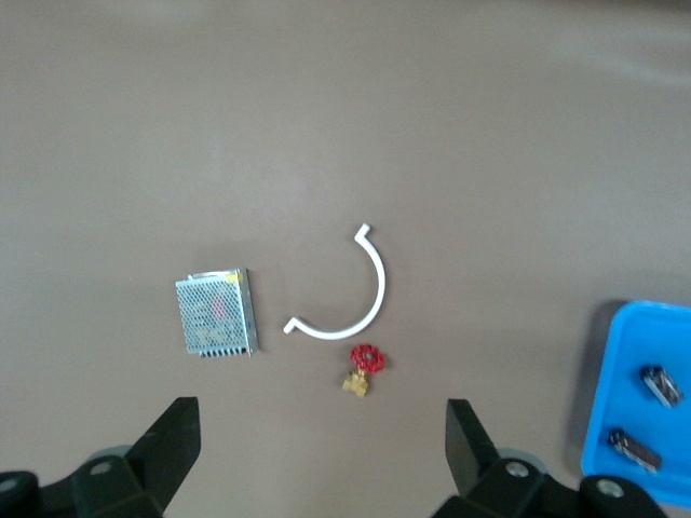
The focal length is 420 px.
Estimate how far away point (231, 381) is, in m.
0.662
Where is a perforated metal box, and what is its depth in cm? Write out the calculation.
Location: (214, 299)
Edges: (210, 272), (223, 355)
Apparent span = √((223 − 210)² + (355 − 272)²) = 84 px
Real span ≈ 12.5 cm
Depth = focal length × real span / apparent span = 420 × 12.5 / 84 = 62.5 cm
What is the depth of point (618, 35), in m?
0.541
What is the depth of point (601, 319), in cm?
57.5
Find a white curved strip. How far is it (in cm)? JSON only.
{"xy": [361, 237], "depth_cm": 59.5}
